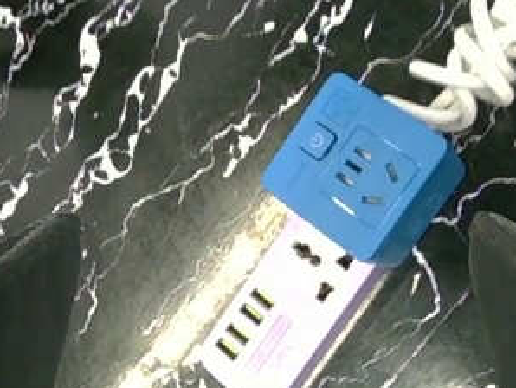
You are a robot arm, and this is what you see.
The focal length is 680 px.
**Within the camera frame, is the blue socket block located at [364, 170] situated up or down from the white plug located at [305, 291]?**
up

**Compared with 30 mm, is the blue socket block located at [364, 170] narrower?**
no

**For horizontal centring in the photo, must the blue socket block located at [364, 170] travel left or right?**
left

